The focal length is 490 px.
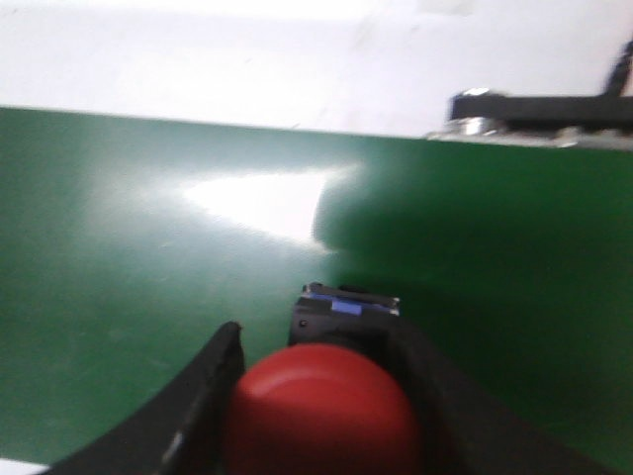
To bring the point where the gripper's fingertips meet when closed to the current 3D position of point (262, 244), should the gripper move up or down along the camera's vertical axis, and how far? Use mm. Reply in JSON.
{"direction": "up", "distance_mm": 24}

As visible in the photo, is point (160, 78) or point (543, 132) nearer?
point (543, 132)

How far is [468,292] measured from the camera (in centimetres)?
19.3

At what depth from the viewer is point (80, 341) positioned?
20.7 cm

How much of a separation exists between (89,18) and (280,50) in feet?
0.38

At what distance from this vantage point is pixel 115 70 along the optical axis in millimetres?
282

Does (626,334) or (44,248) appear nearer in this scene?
(626,334)

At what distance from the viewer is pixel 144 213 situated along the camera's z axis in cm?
20.5

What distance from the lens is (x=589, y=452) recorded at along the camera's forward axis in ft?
0.62

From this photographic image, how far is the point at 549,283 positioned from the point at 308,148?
0.355 ft

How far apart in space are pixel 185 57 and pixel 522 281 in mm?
212

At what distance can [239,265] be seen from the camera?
20.1 cm

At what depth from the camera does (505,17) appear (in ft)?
0.85

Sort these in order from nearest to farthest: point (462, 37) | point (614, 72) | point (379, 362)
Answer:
point (379, 362) < point (614, 72) < point (462, 37)

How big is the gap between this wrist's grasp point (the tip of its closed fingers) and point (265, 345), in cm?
8.8

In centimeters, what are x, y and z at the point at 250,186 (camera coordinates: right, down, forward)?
(-2.6, -1.6, 20.1)

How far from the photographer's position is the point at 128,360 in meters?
0.20

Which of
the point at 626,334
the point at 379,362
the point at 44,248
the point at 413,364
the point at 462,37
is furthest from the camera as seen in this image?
the point at 462,37

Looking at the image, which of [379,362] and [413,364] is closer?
[413,364]

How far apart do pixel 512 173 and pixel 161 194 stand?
142 mm

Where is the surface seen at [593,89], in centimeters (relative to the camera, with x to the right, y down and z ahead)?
(14.4, -7.0, 25.2)

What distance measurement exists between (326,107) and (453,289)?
127 mm

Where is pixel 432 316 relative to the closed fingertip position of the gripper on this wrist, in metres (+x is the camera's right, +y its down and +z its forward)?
(0.045, 0.004, 0.077)

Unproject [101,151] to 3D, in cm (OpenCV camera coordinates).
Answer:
(-9.0, -3.1, 20.8)

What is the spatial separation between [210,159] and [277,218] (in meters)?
0.04

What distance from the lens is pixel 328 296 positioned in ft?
0.40

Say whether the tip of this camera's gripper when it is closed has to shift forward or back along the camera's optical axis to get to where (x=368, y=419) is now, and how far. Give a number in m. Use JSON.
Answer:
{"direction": "back", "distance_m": 0.033}
